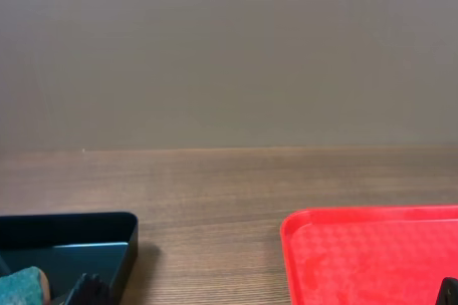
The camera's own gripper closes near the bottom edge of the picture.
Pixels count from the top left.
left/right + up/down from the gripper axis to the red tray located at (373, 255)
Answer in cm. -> 10.9 cm right; 16.0 cm down
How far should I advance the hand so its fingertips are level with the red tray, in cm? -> 21.8 cm
